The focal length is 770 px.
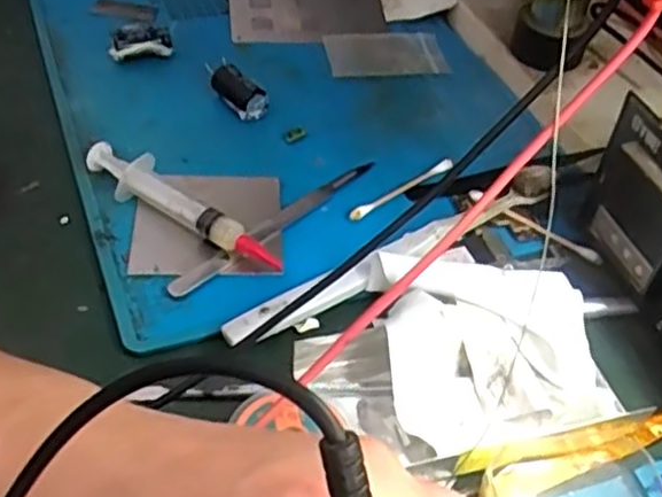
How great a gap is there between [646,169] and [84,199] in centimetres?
25.0

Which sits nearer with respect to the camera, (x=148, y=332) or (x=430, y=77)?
(x=148, y=332)

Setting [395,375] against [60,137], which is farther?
[60,137]

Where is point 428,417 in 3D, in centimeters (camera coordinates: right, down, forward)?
(3.7, 6.4, 28.9)

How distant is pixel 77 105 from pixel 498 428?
0.916 ft

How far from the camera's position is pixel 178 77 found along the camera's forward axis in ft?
1.446

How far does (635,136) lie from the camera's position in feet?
1.025

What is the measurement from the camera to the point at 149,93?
0.433 metres

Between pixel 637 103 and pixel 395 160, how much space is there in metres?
0.129

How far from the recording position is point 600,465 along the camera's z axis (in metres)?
0.283

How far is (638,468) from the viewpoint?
10.95 inches

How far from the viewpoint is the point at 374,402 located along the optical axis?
0.976 feet

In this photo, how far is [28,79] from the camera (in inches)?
17.47

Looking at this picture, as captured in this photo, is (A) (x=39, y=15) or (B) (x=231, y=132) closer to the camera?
(B) (x=231, y=132)

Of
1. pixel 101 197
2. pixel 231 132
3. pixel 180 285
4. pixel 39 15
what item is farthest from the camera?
pixel 39 15

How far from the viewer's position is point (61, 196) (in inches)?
14.51

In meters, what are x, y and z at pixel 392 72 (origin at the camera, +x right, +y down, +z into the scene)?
(0.037, -0.103, 0.452)

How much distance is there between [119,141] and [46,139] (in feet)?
0.117

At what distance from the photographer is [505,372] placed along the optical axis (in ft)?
0.969

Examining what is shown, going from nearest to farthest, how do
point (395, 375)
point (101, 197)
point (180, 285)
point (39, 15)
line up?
point (395, 375)
point (180, 285)
point (101, 197)
point (39, 15)

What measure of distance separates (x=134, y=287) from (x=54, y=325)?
0.116 ft

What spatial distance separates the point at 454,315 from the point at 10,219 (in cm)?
20.6

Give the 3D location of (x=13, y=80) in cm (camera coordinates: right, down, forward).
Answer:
(-17.9, -9.5, 44.3)
